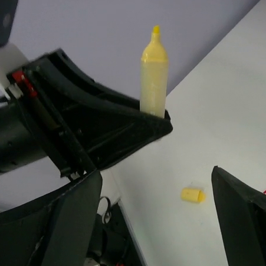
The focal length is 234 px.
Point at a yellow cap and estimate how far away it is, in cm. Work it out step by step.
Pixel: (192, 195)
Edge pixels: (181, 193), (205, 196)
Size in pixels = √((205 − 181)² + (196 − 193)²) = 24 px
Real size ≈ 4.5 cm
Depth = focal length × real size / size in pixels = 234 × 4.5 / 24 = 43.9 cm
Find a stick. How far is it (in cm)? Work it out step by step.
Pixel: (153, 71)
Edge pixels: (152, 114), (155, 25)
Size in pixels = √((155 − 152)² + (114 − 25)²) = 89 px
Real size ≈ 7.3 cm
Depth = focal length × real size / size in pixels = 234 × 7.3 / 89 = 19.2 cm
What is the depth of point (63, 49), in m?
0.493
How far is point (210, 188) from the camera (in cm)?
42.9
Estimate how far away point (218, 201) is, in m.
0.134
